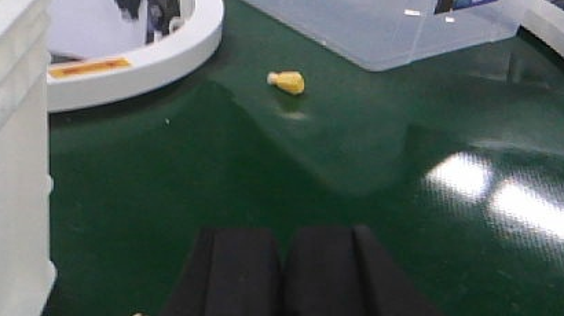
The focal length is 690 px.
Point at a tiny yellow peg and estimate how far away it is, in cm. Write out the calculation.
Location: (289, 83)
Edge pixels: (268, 83), (304, 83)
Apparent size = 304 - 268 = 36 px
True size ~ 4.3 cm
Depth = focal length * true size / apparent size = 690 * 4.3 / 36 = 82.4 cm
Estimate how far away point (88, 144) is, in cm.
65.8
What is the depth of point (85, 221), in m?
0.556
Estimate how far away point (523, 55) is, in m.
0.968
